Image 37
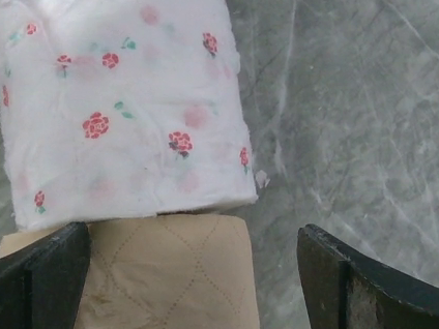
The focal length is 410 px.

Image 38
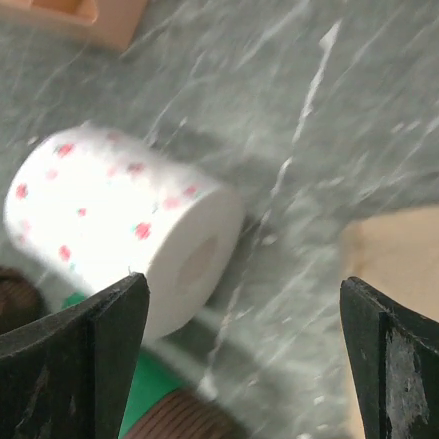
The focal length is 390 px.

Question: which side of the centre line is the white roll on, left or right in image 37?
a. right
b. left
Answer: b.

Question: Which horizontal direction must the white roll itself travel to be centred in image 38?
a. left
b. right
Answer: b.

